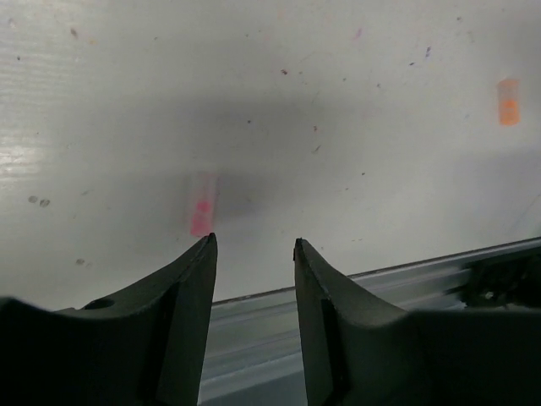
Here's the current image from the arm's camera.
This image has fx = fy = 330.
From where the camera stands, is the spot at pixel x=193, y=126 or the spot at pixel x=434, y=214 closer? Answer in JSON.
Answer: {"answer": "spot at pixel x=193, y=126"}
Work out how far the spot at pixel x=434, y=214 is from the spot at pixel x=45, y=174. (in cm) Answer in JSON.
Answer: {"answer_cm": 30.0}
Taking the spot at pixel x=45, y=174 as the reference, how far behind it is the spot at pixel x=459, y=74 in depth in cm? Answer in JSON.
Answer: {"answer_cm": 8.8}
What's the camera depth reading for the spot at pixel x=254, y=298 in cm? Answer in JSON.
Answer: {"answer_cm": 25.0}
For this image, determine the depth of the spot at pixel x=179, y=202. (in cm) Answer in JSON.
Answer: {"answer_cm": 20.0}
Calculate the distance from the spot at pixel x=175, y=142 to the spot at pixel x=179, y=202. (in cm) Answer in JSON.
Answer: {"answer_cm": 3.6}
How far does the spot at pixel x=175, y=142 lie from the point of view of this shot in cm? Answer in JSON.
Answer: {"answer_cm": 18.6}
